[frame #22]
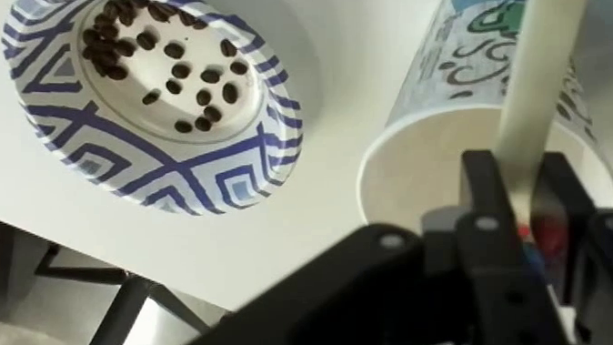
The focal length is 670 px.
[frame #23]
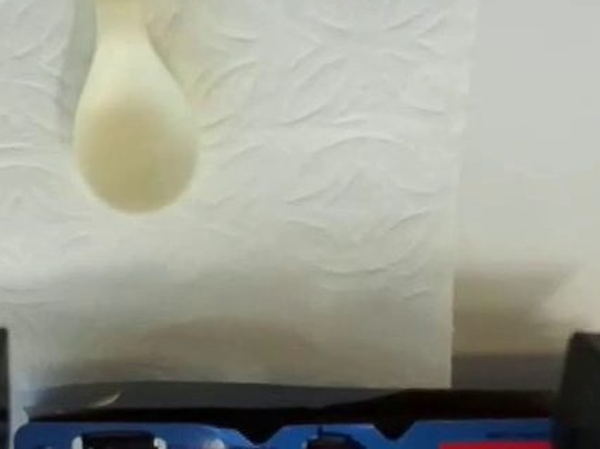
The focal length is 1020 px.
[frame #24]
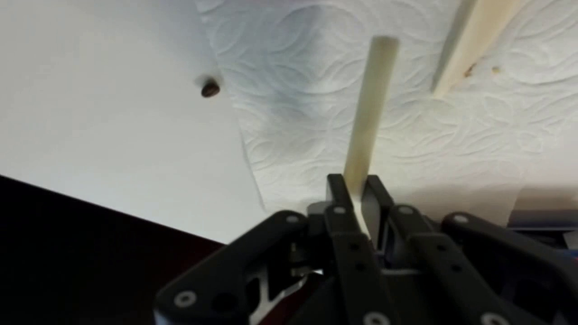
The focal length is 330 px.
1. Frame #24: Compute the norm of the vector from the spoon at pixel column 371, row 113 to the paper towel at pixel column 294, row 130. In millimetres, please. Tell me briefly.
Looks like 50 millimeters.
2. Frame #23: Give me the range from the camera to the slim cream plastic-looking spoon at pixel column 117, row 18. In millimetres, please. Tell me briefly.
About 274 millimeters.
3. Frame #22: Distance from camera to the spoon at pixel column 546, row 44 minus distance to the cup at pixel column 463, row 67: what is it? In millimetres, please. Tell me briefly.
Just about -78 millimeters.
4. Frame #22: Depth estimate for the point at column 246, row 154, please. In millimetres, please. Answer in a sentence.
Its depth is about 374 millimeters.
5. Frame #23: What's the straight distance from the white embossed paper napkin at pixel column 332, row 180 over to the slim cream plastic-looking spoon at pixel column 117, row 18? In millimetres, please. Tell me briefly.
About 81 millimeters apart.
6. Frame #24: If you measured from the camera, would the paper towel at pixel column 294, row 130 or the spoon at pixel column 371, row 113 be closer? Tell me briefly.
The spoon, by the look of it.
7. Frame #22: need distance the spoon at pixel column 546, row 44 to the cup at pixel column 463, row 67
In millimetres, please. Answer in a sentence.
It's about 78 millimeters.
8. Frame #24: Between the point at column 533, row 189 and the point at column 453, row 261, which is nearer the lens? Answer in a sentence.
Pretty sure it's the point at column 453, row 261.
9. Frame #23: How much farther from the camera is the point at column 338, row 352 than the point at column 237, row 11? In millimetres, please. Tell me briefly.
About 66 millimeters further away.
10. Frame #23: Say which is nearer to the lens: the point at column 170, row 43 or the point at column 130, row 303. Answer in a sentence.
The point at column 170, row 43 is nearer.
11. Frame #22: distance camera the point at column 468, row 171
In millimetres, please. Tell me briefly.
Close to 152 millimeters.
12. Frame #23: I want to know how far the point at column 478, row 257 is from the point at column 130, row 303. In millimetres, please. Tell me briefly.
approx 109 millimeters
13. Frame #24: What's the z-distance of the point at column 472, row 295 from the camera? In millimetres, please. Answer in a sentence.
It's about 76 millimeters away.
